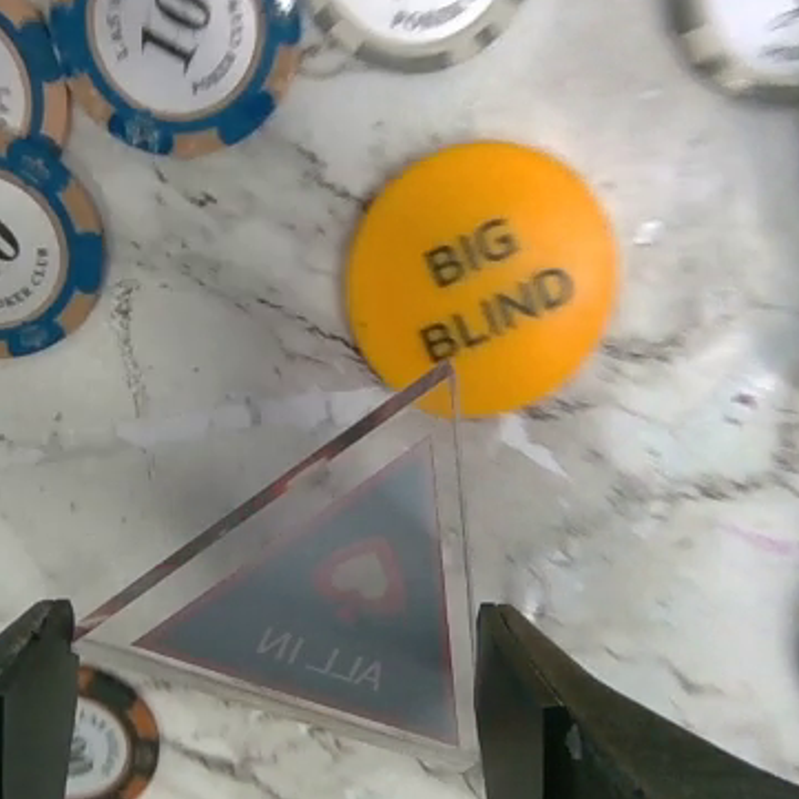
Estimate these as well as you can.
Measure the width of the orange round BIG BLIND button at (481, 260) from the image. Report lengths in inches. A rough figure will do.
approximately 2 in
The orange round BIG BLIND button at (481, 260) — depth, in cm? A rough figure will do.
approximately 17 cm
